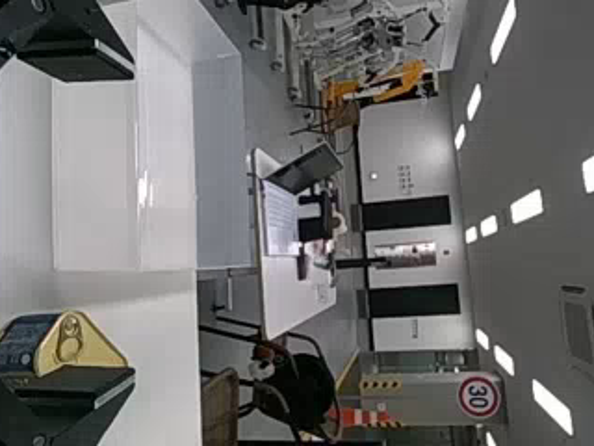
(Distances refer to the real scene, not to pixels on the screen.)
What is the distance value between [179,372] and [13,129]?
0.348m

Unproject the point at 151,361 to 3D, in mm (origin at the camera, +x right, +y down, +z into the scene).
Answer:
(-173, 165, 493)

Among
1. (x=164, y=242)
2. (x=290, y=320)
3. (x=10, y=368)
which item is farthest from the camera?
(x=290, y=320)

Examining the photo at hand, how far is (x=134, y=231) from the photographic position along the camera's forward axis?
35.0cm

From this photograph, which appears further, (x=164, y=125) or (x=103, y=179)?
(x=164, y=125)

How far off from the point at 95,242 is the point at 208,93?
0.352 metres

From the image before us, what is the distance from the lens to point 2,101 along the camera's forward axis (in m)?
0.343

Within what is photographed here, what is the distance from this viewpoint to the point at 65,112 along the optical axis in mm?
378

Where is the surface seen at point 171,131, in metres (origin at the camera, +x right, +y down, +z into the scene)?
(-0.177, -0.131, 0.586)

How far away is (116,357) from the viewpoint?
37.1cm

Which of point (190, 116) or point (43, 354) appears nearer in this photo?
point (43, 354)

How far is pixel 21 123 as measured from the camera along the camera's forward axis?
35.6cm

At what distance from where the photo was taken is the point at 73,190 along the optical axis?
0.371m

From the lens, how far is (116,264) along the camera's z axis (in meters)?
0.354

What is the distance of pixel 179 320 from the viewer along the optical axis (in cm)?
55.7

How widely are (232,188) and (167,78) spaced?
17.9cm

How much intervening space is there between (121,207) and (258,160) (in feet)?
3.076

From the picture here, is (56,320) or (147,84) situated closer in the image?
(56,320)

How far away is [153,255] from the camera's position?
520mm

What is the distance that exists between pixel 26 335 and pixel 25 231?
9.0 cm

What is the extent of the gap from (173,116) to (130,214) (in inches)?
11.20

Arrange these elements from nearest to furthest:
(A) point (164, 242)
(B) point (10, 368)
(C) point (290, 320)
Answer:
(B) point (10, 368)
(A) point (164, 242)
(C) point (290, 320)

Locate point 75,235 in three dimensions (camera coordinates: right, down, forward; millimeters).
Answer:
(-195, 11, 369)
